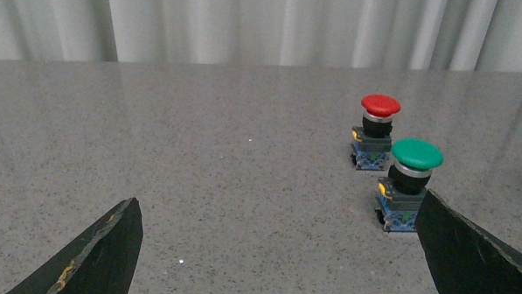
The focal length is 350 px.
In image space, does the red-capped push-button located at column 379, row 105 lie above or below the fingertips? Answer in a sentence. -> The red-capped push-button located at column 379, row 105 appears above the fingertips in the image.
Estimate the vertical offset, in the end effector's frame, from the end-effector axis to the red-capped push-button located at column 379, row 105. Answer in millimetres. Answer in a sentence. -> The gripper's vertical error to the red-capped push-button located at column 379, row 105, expressed in its own frame, is 83 millimetres down.
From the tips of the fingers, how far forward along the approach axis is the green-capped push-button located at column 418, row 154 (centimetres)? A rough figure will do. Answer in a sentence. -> To be level with the green-capped push-button located at column 418, row 154, the gripper must still advance 15 centimetres.
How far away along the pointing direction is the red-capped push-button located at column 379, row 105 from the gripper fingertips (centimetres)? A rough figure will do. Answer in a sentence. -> Counting only the direction the gripper points, the red-capped push-button located at column 379, row 105 is ahead of the jaw tips by 23 centimetres.
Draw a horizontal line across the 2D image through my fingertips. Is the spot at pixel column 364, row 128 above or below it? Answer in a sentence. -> The spot at pixel column 364, row 128 appears above the fingertips in the 2D image.
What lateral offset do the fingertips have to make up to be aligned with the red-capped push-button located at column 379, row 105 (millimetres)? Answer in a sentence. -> The lateral shift required before the jaws line up with the red-capped push-button located at column 379, row 105 is 126 millimetres to the right.
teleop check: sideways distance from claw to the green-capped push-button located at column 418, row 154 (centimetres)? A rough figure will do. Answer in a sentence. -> To line the gripper up with the green-capped push-button located at column 418, row 154, it needs to move 13 centimetres to the right.
